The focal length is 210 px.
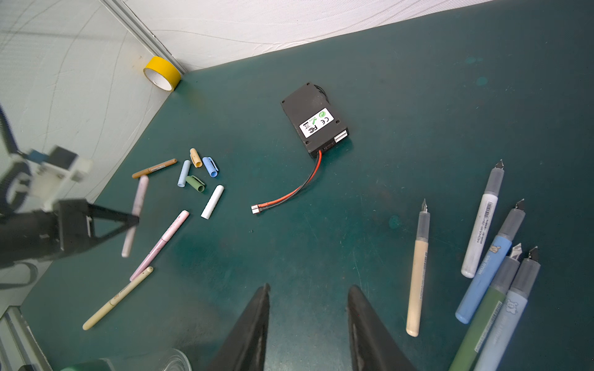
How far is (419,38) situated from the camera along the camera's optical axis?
1.197 feet

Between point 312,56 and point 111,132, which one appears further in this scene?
point 111,132

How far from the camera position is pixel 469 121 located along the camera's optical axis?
0.263 m

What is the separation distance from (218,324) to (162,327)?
101 mm

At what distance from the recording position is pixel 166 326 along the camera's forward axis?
0.296 metres

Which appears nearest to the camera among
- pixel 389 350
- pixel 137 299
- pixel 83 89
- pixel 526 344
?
pixel 389 350

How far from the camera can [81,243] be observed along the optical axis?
283 mm

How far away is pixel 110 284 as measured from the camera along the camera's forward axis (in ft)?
1.257

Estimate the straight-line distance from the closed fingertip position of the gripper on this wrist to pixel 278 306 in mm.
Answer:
184

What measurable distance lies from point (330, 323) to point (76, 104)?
0.781 m

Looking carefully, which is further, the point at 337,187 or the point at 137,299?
the point at 137,299

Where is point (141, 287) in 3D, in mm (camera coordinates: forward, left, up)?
(349, 280, -171)

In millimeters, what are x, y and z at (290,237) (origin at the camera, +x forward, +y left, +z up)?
(284, 23, -76)

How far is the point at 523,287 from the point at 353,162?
7.92 inches

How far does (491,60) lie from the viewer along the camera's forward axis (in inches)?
11.41

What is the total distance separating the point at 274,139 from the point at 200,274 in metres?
0.239

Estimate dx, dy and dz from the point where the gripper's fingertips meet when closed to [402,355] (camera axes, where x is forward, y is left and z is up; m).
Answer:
(-0.036, -0.028, 0.004)

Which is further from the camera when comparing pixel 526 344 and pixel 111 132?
pixel 111 132

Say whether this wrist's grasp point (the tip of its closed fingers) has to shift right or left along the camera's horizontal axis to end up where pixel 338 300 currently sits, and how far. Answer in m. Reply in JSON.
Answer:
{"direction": "right", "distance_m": 0.035}

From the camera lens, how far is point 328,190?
295 mm

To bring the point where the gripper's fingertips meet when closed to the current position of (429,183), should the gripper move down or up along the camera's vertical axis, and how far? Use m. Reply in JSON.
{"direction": "up", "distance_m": 0.045}

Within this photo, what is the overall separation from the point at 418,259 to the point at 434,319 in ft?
0.161

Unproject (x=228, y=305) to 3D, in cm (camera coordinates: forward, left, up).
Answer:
(27.4, 10.5, -15.7)

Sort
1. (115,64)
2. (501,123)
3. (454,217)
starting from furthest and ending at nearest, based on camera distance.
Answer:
(115,64) > (501,123) > (454,217)

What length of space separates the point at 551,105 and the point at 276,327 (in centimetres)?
39.1

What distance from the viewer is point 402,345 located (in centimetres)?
19.0

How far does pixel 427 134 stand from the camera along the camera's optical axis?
0.908ft
